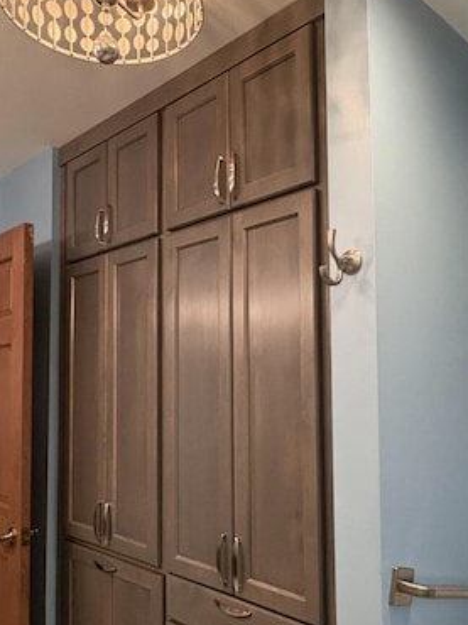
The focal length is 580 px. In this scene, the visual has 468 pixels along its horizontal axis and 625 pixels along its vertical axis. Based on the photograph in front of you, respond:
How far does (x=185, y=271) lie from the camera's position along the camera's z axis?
1826 mm

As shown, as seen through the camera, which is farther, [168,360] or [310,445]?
[168,360]

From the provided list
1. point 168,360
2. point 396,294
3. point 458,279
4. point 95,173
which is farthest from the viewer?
point 95,173

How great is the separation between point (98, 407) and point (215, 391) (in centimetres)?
64

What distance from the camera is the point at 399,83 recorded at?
1419 mm

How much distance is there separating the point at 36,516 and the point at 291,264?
164 cm

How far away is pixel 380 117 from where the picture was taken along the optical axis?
52.9 inches

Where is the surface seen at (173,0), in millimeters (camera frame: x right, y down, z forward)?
(-117, -618, 1212)

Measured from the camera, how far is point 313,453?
1.38 metres

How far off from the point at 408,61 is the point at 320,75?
0.72 ft

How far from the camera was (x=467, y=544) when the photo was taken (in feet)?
4.86

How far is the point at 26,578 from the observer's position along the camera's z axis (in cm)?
210

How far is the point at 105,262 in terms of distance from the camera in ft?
7.15

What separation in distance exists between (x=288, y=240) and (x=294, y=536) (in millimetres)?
754

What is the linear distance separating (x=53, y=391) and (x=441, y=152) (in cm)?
175

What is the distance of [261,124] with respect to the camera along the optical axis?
1626 mm

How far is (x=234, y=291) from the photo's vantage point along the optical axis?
5.39ft

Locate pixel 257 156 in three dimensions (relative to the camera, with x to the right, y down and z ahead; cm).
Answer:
(7, -42, 162)

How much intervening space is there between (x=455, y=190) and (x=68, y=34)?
3.41 ft

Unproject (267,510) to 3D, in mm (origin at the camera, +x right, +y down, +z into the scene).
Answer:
(92, 524, 1488)

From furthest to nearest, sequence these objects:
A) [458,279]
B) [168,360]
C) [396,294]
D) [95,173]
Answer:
[95,173] > [168,360] > [458,279] > [396,294]

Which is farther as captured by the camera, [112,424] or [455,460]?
[112,424]

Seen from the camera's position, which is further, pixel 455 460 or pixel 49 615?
pixel 49 615
